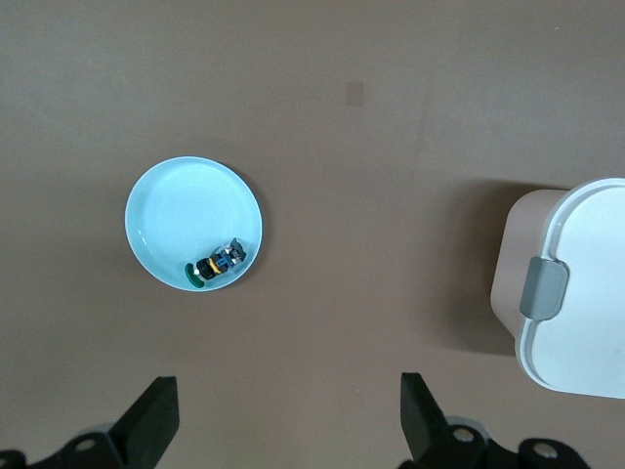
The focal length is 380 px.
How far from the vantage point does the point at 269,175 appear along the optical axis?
0.511m

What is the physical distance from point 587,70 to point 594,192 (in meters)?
0.224

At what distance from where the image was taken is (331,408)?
0.591 meters

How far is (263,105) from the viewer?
1.609 feet

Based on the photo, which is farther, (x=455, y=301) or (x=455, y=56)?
(x=455, y=301)

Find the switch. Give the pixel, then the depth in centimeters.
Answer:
(217, 265), 50.0 centimeters

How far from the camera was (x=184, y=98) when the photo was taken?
1.605ft

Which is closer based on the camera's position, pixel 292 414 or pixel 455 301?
pixel 455 301

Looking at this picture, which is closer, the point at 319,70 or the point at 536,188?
the point at 319,70

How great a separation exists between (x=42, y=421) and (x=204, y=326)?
31.8 centimetres

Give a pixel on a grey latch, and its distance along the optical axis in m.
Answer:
[544,287], 0.378 m

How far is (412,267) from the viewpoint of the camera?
1.767 feet

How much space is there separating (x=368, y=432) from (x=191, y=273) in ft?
1.228

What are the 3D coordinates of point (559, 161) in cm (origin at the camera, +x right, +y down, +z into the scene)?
(32.7, -10.3, 50.4)

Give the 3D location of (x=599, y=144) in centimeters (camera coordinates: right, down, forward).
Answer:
(37.6, -12.6, 49.8)

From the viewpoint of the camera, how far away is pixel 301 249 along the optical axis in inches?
21.02

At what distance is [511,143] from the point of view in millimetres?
499

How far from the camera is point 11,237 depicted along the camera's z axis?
533 mm

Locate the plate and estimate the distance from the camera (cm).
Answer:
(177, 209), 52.1 cm

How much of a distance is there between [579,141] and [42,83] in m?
0.708
